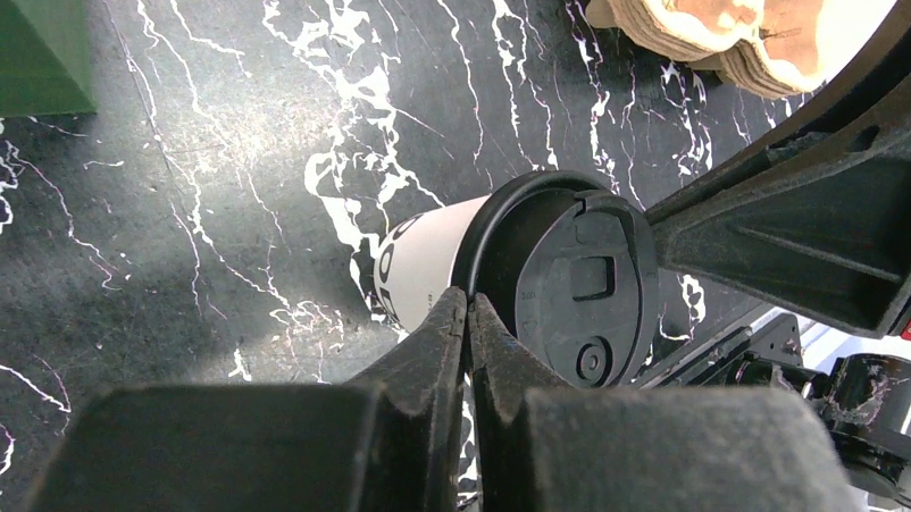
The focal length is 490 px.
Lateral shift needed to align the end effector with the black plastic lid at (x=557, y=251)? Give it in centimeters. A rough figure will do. 3 cm to the right.
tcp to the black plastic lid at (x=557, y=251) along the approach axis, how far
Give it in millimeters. 14 mm.
